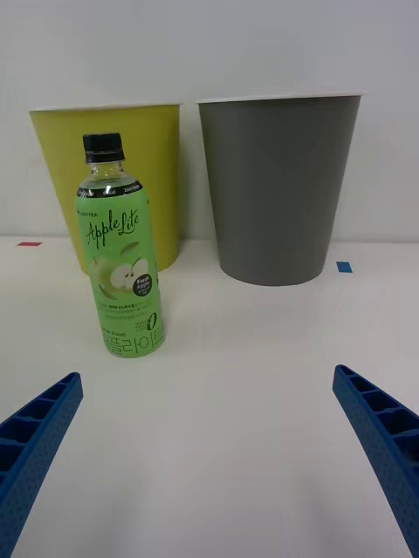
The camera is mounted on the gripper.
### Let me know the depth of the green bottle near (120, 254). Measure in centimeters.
The camera is 28.7 cm from the green bottle near (120, 254).

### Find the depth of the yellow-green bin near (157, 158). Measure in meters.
About 0.436 m from the camera.

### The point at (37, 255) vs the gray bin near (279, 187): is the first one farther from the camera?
Yes.

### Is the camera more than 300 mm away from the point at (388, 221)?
Yes.

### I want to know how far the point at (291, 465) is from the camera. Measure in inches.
Roughly 9.2 in from the viewpoint.

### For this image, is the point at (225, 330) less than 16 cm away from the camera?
No.

